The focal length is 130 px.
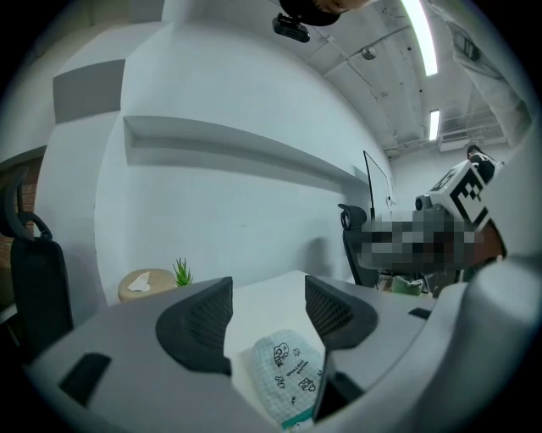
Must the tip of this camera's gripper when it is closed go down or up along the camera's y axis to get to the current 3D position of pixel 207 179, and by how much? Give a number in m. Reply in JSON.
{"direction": "up", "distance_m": 0.222}

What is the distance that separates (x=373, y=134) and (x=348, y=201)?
257.5 centimetres

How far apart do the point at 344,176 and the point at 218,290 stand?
134.0 cm

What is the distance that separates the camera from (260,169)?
710 millimetres

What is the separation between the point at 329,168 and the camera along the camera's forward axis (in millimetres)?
946

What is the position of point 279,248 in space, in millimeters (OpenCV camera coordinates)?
(54, 197, 747)

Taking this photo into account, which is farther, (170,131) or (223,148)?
(223,148)

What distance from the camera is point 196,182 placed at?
20.94 inches

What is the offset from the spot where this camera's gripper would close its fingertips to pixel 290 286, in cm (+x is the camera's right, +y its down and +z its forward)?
(8.3, 26.9, 42.3)

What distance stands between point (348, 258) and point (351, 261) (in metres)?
0.024

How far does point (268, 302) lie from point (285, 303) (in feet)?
0.215

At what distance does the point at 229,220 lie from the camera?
23.76 inches

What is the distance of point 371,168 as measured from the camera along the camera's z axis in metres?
1.050

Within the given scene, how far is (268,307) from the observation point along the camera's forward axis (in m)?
0.387

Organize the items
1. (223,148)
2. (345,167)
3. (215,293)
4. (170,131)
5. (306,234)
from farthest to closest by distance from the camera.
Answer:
1. (345,167)
2. (306,234)
3. (223,148)
4. (170,131)
5. (215,293)

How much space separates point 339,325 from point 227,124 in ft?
2.106

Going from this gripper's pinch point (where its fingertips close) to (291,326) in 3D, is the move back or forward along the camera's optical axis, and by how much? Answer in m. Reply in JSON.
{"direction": "forward", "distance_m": 0.180}

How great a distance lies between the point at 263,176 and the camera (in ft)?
2.363

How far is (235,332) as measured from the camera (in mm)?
268

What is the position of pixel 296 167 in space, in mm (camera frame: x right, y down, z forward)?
(190, -344, 866)

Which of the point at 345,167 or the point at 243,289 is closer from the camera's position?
the point at 243,289

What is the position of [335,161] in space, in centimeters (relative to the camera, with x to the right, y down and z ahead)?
(51.9, -42.3, 90.3)

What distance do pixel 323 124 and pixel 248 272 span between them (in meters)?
1.227

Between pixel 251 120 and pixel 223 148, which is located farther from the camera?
pixel 223 148

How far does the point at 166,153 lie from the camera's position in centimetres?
45.5

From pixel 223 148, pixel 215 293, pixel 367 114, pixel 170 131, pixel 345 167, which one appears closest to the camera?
pixel 215 293

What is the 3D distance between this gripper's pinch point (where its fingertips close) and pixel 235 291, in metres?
0.500
